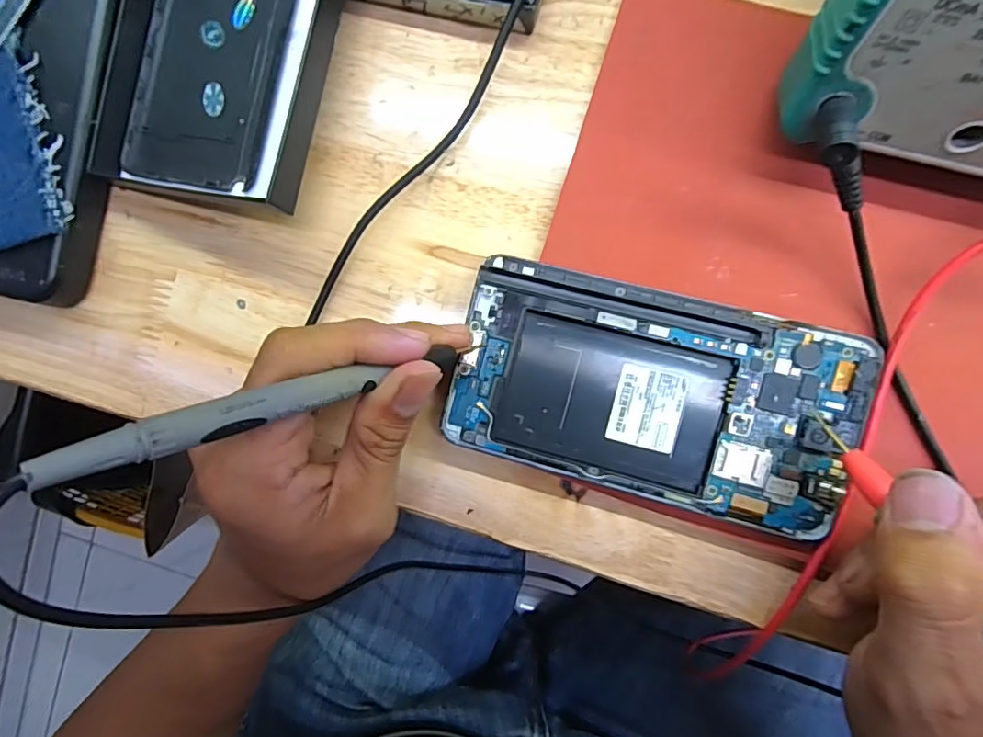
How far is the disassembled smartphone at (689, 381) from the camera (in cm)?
20.3
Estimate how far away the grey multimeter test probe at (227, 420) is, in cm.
15.9
